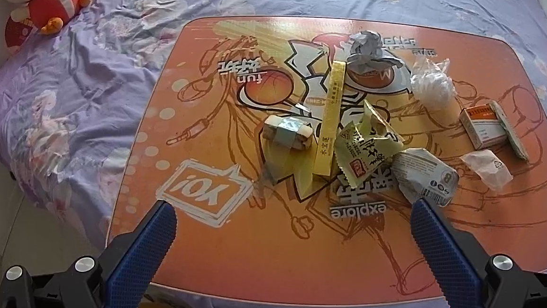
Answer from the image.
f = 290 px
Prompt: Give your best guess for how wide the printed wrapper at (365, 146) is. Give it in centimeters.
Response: 6.2

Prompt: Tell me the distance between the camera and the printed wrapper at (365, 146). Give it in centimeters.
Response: 25.9

